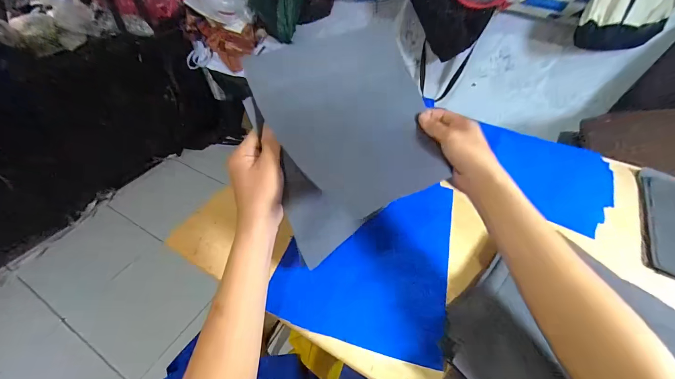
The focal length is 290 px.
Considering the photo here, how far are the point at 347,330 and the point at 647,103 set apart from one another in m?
1.30

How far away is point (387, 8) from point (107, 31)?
3.802 feet

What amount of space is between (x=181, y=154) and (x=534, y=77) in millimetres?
1781

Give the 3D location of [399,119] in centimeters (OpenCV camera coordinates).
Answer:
(8.4, -9.5, 39.3)

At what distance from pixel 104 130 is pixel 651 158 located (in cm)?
200.7

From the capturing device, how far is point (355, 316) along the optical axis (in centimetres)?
35.8

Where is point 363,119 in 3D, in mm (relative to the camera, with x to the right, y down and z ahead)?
(34, -92, 384)

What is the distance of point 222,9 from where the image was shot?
53.79 inches

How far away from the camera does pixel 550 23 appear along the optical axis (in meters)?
0.95

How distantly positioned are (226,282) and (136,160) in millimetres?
1586

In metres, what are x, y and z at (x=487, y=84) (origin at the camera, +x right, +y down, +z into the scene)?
(0.618, -0.432, 1.196)

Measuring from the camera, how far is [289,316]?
0.35 meters

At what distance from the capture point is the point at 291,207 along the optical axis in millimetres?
353

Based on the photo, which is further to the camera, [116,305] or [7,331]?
[116,305]

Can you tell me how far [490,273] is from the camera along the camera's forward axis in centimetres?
37.4

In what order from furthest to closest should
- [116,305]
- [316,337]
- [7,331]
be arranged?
[116,305] > [7,331] > [316,337]

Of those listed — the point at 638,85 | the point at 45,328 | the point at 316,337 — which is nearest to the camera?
the point at 316,337

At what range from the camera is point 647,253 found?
1.433 ft

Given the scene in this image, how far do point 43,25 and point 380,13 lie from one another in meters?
1.25

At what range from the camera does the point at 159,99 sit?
57.64 inches

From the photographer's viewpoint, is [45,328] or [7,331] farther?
[45,328]

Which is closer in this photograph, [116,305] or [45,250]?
[45,250]

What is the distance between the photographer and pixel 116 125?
4.546ft
